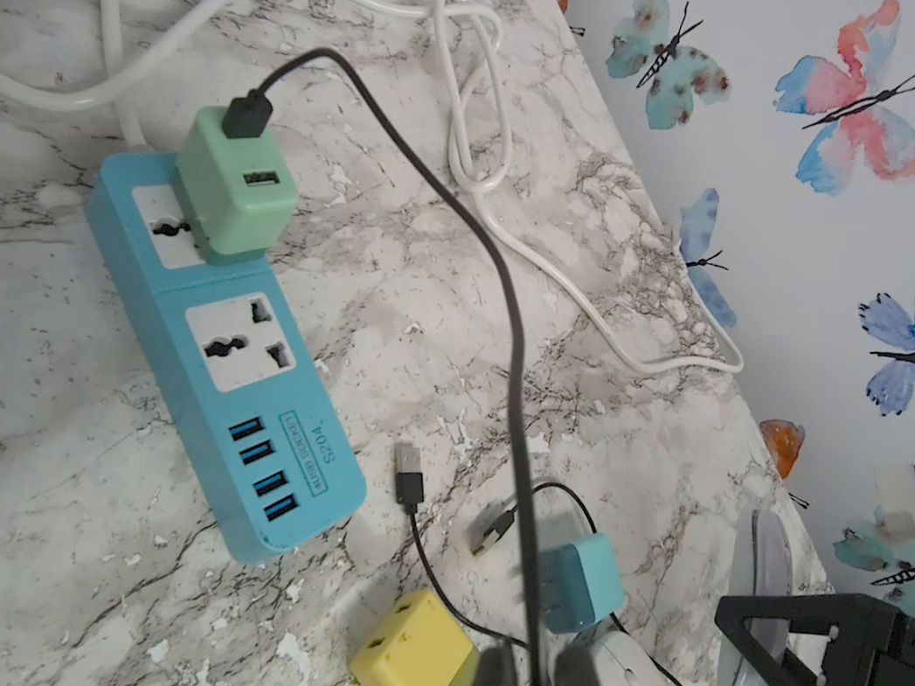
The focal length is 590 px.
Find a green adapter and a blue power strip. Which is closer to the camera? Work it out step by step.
Green adapter: pixel (233, 172), depth ≈ 21.2 cm
Blue power strip: pixel (280, 474), depth ≈ 23.3 cm
Depths: 21.2 < 23.3
Closer: green adapter
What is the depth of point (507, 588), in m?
0.321
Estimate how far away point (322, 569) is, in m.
0.259
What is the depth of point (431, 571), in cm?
27.9
